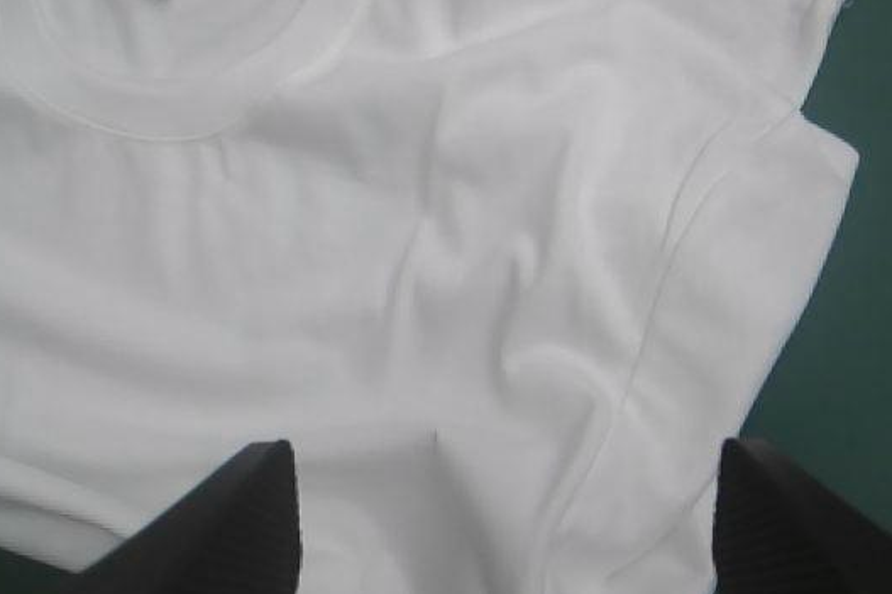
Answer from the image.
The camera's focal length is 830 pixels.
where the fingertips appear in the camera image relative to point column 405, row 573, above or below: Above.
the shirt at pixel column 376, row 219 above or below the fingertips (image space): Above.
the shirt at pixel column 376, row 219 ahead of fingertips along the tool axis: 7.7in.
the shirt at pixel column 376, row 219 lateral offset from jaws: 1.7in left.
